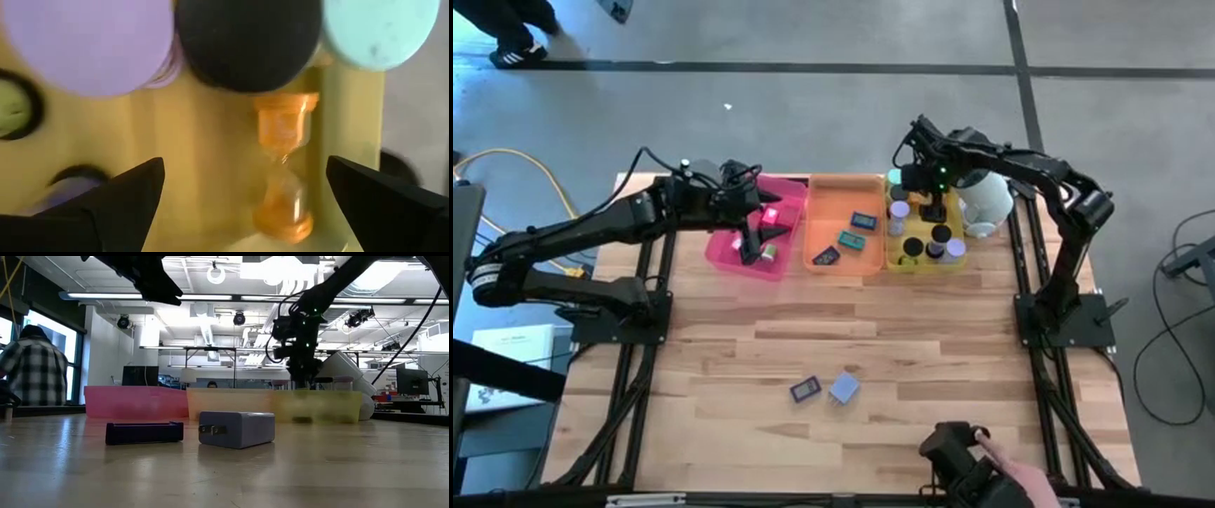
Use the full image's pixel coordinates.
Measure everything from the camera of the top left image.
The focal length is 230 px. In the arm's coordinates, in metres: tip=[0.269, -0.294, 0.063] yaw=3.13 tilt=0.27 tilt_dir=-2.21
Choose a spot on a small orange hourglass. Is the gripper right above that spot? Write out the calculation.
Small orange hourglass: pixel (285, 168)
Where the gripper would land: (227, 137)
Error right in the image ≈ 0.042 m
Error up in the image ≈ -0.023 m
Image right, in the arm's axes = (cos(yaw), sin(yaw)) = (cos(3.13), sin(3.13)) = (-1.000, 0.012)
Image up, in the arm's axes = (-sin(yaw), cos(yaw)) = (-0.012, -1.000)
Move = error right × image right + error up × image up = 0.042 × (-1.000, 0.012) + (-0.023) × (-0.012, -1.000) = (-0.042, 0.024) m
Target = tip + move = (0.269, -0.294) + (-0.042, 0.024) = (0.227, -0.270) m
Length of the move = √((-0.042)² + 0.024²) = 0.048 m
Lined up (within 0.02 m)? 0.048 ≥ 0.02, so no
